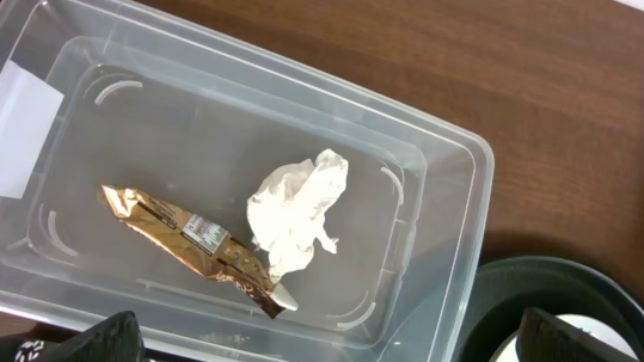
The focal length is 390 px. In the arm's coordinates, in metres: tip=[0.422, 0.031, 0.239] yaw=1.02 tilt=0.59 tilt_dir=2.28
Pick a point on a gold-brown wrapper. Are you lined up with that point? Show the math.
Gold-brown wrapper: at (192, 238)
Spot straight below the gripper: (275, 264)
Error right in the image ≈ -0.064 m
Error up in the image ≈ 0.020 m
Image right, in the arm's axes = (cos(yaw), sin(yaw)) = (cos(1.02), sin(1.02)) = (0.523, 0.852)
Image up, in the arm's axes = (-sin(yaw), cos(yaw)) = (-0.852, 0.523)
Move = error right * image right + error up * image up = -0.064 * (0.523, 0.852) + 0.020 * (-0.852, 0.523) = (-0.051, -0.044) m
Goal = tip + move = (0.422, 0.031) + (-0.051, -0.044) = (0.371, -0.013) m
Distance to move = sqrt((-0.051)^2 + (-0.044)^2) = 0.067 m
Lined up (within 0.02 m)? 0.067 >= 0.02, so no
